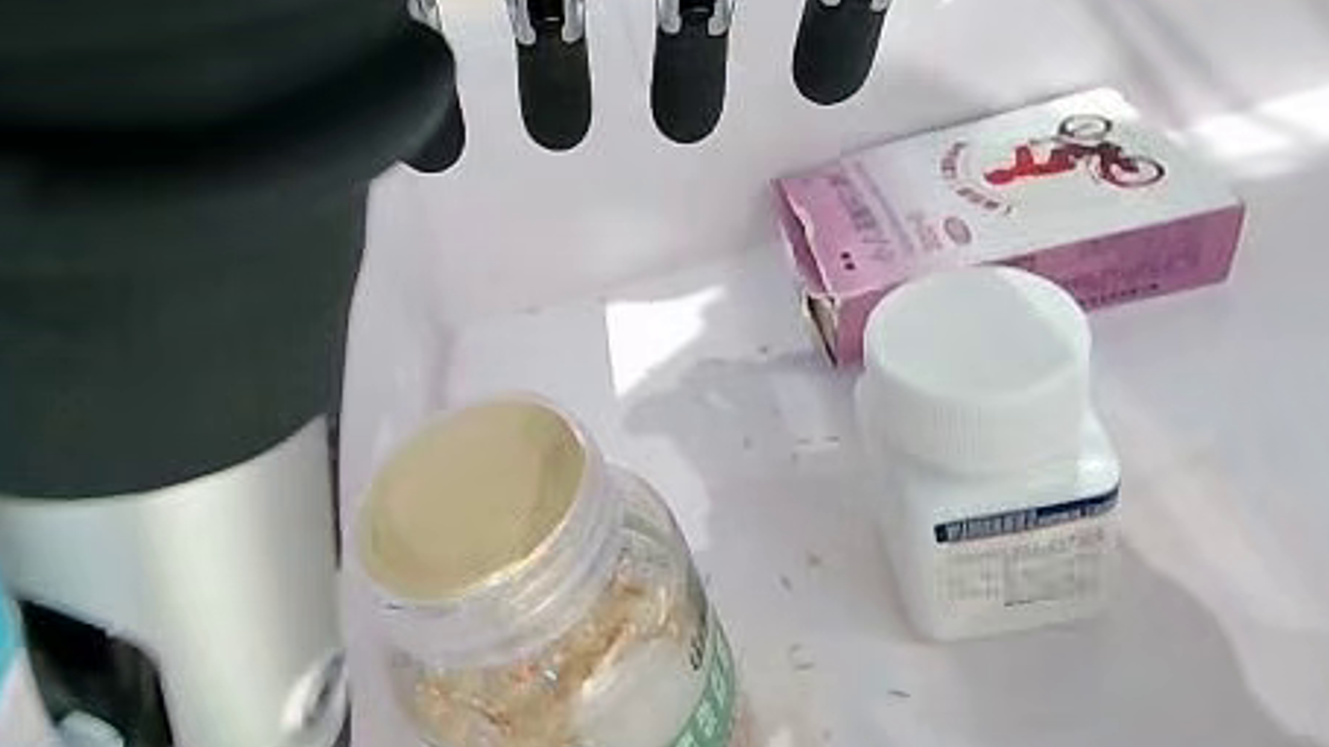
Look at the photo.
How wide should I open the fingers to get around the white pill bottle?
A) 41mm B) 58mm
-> A
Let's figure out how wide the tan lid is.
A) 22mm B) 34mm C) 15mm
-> B
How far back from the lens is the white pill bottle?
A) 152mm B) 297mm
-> A
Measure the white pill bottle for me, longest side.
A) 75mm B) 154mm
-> A
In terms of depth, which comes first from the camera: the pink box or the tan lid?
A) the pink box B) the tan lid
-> B
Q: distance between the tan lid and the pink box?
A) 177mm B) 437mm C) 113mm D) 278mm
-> A
